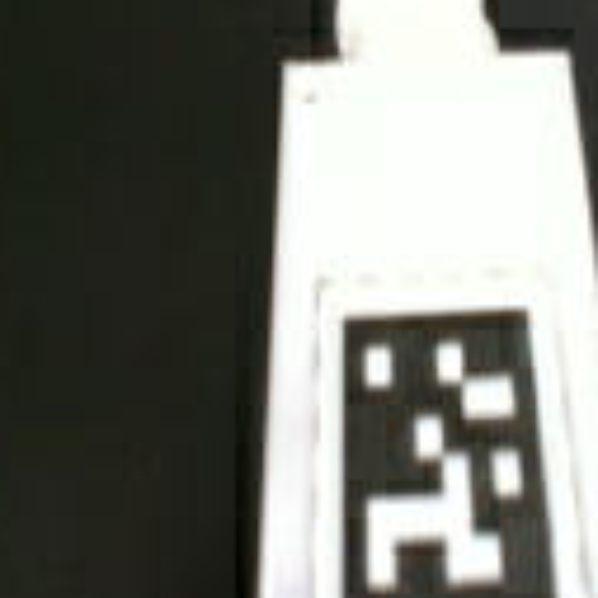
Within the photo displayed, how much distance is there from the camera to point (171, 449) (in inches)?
5.48

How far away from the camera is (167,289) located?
0.152m

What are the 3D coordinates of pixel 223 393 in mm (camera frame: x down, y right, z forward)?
(10, -14, 141)

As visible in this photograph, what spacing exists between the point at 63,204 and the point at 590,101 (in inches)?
4.35

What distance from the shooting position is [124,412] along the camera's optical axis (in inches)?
5.68

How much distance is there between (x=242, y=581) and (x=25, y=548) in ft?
0.133

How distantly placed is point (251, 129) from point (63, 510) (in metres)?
0.057

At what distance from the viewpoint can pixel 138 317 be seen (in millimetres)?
151

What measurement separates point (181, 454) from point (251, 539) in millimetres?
18

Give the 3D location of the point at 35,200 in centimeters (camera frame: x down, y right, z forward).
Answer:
(-1.2, -5.6, 16.8)

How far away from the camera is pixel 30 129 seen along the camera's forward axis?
0.176 meters

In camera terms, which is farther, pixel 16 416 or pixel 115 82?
pixel 115 82

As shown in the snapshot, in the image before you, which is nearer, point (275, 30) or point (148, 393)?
point (148, 393)

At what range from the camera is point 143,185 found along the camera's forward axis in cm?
16.3

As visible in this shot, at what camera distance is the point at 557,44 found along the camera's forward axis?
0.493ft

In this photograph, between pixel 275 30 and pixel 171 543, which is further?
pixel 275 30

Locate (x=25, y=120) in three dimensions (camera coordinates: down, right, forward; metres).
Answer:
(-0.023, -0.061, 0.177)

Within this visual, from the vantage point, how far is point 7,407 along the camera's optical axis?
15.1 centimetres

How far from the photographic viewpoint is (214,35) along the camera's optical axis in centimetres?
17.4
